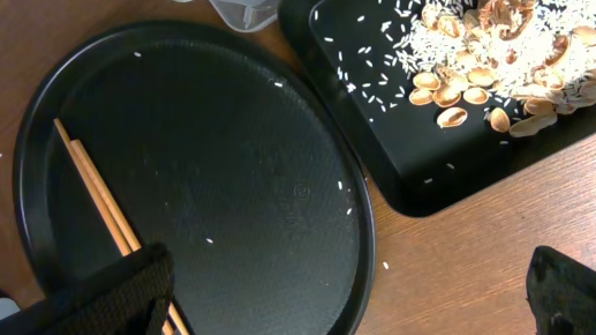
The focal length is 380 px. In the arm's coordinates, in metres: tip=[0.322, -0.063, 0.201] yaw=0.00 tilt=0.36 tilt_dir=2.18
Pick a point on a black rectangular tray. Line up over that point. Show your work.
Black rectangular tray: at (409, 151)
Going straight down, the gripper lands at: (404, 136)
Error right in the image ≈ 0.005 m
Error up in the image ≈ -0.013 m
Image right, in the arm's axes = (cos(yaw), sin(yaw)) = (cos(0.00), sin(0.00)) = (1.000, 0.000)
Image up, in the arm's axes = (-sin(yaw), cos(yaw)) = (0.000, 1.000)
Move = error right × image right + error up × image up = 0.005 × (1.000, 0.000) + (-0.013) × (0.000, 1.000) = (0.005, -0.013) m
Goal = tip + move = (0.322, -0.063) + (0.005, -0.013) = (0.327, -0.076) m
Length of the move = √(0.005² + (-0.013)²) = 0.014 m
Lined up already (within 0.02 m)? 0.014 < 0.02, so yes
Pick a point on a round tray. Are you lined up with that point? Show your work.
Round tray: at (227, 165)
Going straight down, the gripper lands at: (404, 136)
Error right in the image ≈ -0.154 m
Error up in the image ≈ -0.033 m
Image right, in the arm's axes = (cos(yaw), sin(yaw)) = (cos(0.00), sin(0.00)) = (1.000, 0.000)
Image up, in the arm's axes = (-sin(yaw), cos(yaw)) = (0.000, 1.000)
Move = error right × image right + error up × image up = -0.154 × (1.000, 0.000) + (-0.033) × (0.000, 1.000) = (-0.154, -0.033) m
Goal = tip + move = (0.322, -0.063) + (-0.154, -0.033) = (0.168, -0.096) m
Length of the move = √((-0.154)² + (-0.033)²) = 0.157 m
Lined up (within 0.02 m)? 0.157 ≥ 0.02, so no
